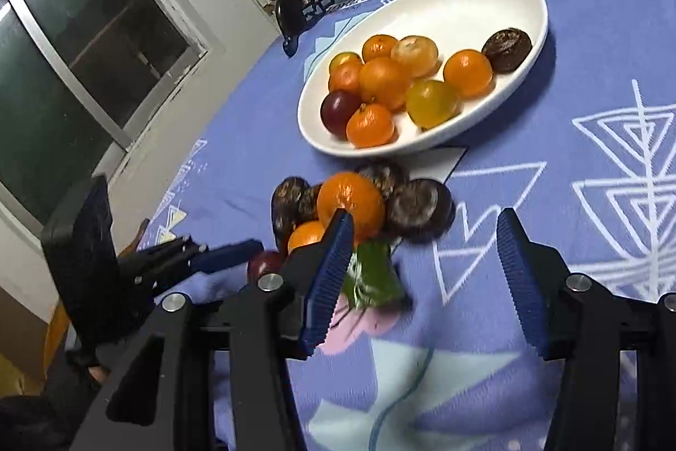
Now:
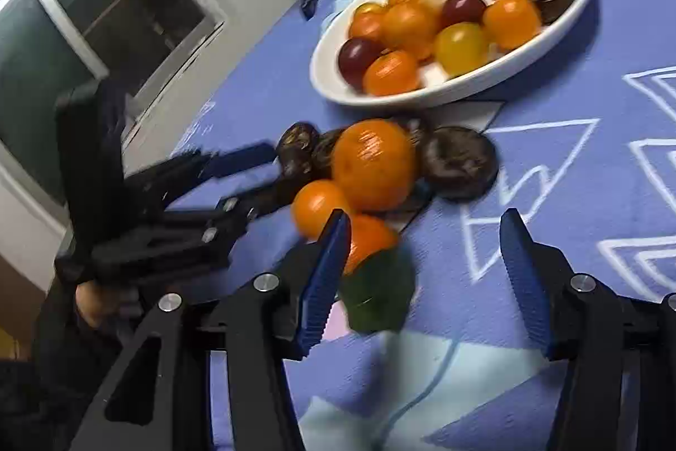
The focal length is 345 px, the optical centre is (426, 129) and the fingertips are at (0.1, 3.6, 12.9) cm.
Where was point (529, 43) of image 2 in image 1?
[491, 95]
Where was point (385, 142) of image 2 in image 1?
[360, 193]
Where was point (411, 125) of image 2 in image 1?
[386, 173]
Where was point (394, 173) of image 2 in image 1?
[368, 220]
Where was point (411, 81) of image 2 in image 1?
[386, 131]
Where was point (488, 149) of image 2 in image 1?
[445, 199]
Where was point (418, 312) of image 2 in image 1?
[399, 328]
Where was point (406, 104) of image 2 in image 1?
[383, 154]
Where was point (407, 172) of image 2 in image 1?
[378, 220]
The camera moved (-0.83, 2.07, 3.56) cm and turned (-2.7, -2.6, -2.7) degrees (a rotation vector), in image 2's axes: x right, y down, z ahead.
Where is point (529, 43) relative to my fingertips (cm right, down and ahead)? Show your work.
In image 1: (491, 95)
Lens distortion: too large to triangulate
Depth by eye ≈ 17.8 cm
Right of the camera ≈ 5.6 cm
Down from the camera ≈ -4.7 cm
From the fingertips = (right, down, depth) - fingertips = (5.6, -4.7, 17.8) - (0.1, 3.6, 12.9) = (5.5, -8.3, 4.9) cm
Is that point where the fingertips would close? no
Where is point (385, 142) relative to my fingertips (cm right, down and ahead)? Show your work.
In image 1: (360, 193)
Lens distortion: too large to triangulate
Depth by eye ≈ 16.5 cm
Right of the camera = (x - centre x) * depth / focal length = (385 - 426) * 16.5 / 345 = -2.0 cm
Down from the camera = (y - centre y) * depth / focal length = (142 - 129) * 16.5 / 345 = 0.6 cm
From the fingertips = (right, down, depth) - fingertips = (-2.0, 0.6, 16.5) - (0.1, 3.6, 12.9) = (-2.1, -3.0, 3.6) cm
Is that point where the fingertips would close? no
